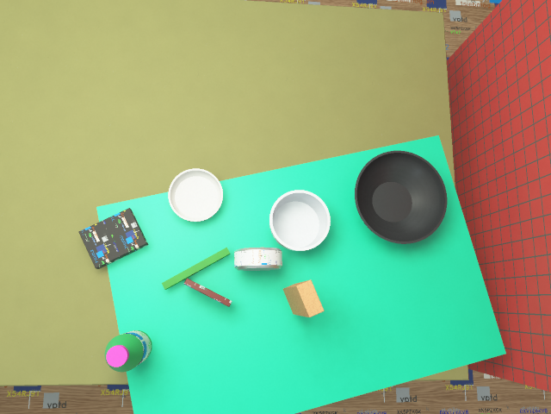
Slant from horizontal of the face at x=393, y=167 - 44°
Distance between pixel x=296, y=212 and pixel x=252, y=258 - 0.151 metres
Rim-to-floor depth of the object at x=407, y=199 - 0.050 metres
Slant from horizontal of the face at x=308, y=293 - 0°
